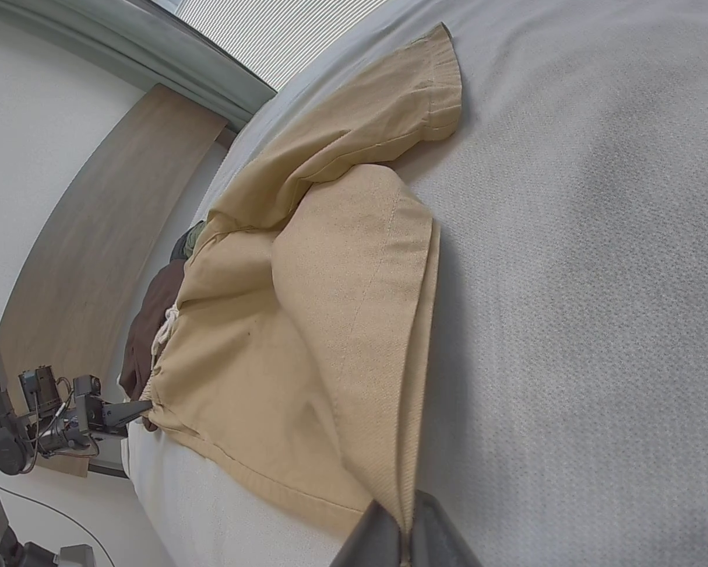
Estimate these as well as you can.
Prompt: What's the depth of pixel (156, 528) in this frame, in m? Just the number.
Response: 0.319

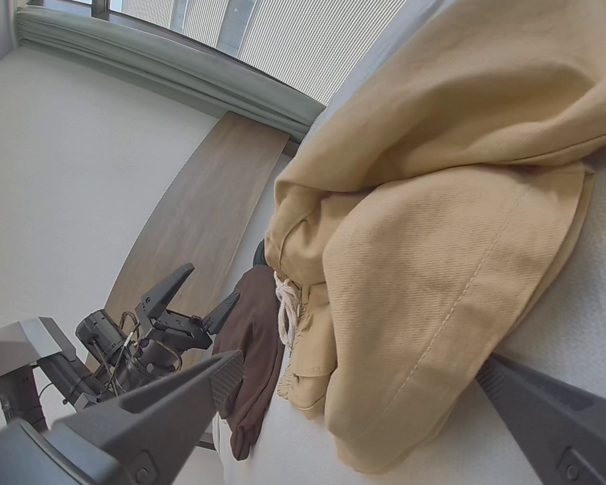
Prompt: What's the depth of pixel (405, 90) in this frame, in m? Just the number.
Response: 0.081

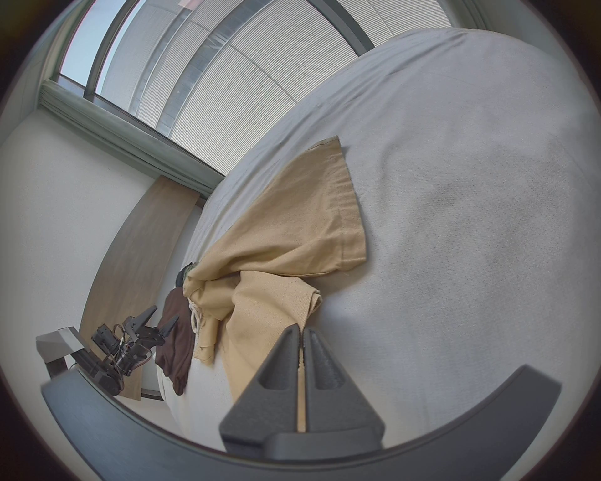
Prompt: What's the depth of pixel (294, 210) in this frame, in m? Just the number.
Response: 0.208

